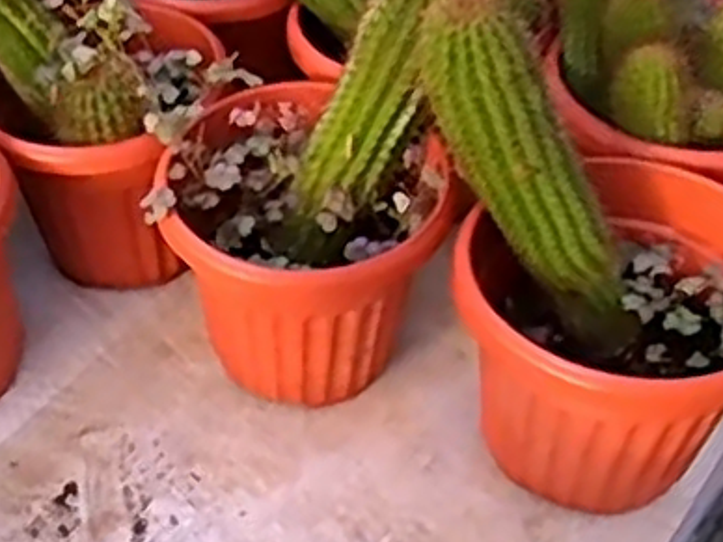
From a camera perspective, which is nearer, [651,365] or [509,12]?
[509,12]

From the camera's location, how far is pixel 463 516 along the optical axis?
69.3 cm

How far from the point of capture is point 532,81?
588 millimetres

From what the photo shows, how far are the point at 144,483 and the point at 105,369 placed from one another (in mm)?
106

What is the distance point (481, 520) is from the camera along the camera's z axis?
690 mm

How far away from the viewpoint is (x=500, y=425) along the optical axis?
682mm

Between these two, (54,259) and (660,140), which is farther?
(54,259)

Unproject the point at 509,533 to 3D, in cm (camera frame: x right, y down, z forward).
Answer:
(9.4, 16.7, 68.4)

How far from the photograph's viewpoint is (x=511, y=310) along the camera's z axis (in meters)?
0.71

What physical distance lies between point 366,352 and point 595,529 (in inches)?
7.25

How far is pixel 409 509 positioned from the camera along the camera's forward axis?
2.290ft

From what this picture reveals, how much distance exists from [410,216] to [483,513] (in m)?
0.20

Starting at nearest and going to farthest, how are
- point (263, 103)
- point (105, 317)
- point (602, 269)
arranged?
point (602, 269) < point (263, 103) < point (105, 317)

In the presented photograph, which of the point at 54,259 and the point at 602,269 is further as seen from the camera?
the point at 54,259

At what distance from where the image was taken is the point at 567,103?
2.322ft

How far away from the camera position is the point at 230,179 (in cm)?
68.6

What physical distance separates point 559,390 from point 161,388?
31.1cm

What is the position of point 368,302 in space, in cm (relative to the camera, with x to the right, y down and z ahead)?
(0.4, 2.0, 66.6)

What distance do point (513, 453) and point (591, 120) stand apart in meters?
0.22

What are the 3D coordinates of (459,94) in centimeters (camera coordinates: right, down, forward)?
(5.2, -9.5, 59.1)

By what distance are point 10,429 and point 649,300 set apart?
0.44 metres

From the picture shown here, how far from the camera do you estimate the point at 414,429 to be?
0.75 m

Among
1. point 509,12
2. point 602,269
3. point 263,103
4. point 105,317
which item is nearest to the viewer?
point 509,12
